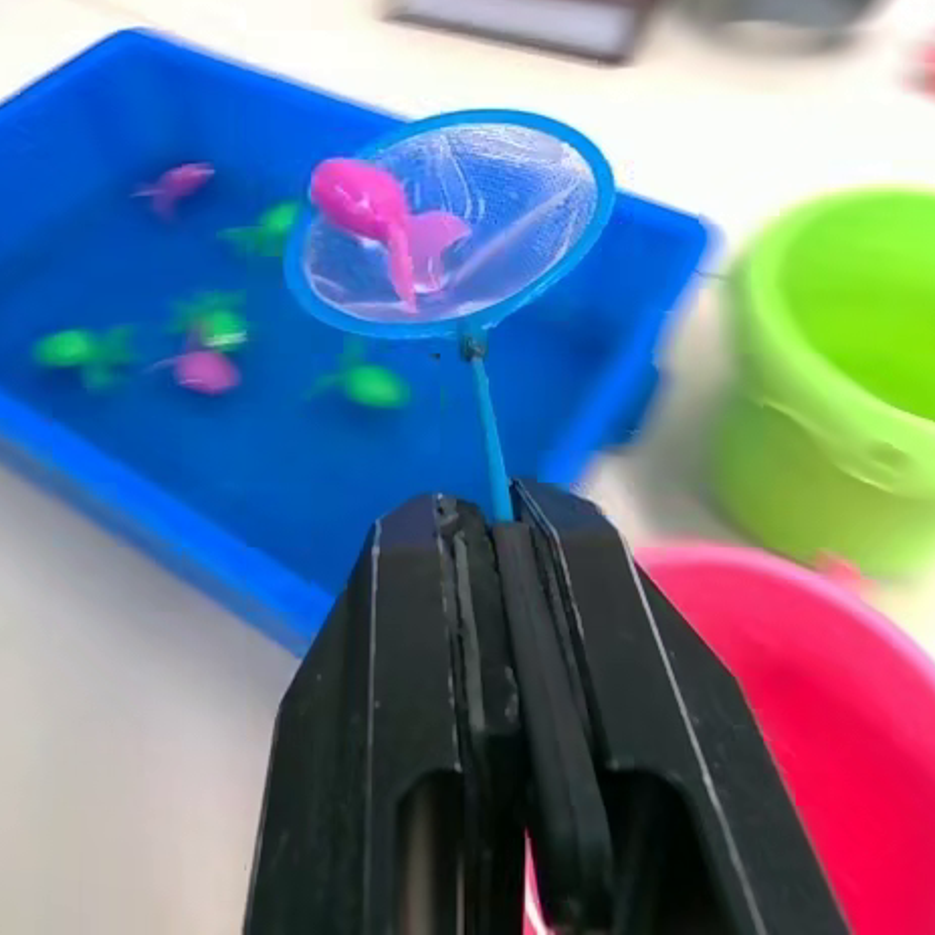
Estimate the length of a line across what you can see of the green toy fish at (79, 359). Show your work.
True span: about 3.9 cm
Opposite edges: (37, 362), (132, 356)
Span in the image = sqrt((132 - 37)^2 + (362 - 356)^2) = 95 px
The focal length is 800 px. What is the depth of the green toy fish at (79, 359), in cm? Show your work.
Depth = focal length * true span / span in the image = 800 * 3.9 / 95 = 32.8 cm
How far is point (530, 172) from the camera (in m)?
0.19
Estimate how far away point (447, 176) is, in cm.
19.5
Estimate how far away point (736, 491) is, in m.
0.28
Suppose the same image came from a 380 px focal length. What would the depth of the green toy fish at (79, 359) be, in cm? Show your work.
Depth = focal length * true span / span in the image = 380 * 3.9 / 95 = 15.6 cm
